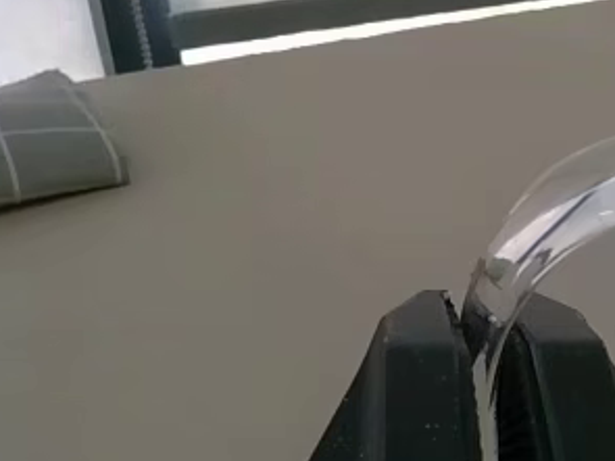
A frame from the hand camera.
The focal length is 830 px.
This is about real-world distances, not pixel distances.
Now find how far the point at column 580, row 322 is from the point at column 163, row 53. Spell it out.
sixty-one centimetres
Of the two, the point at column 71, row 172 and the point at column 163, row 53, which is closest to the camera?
the point at column 71, row 172
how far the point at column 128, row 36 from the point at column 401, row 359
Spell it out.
sixty-three centimetres
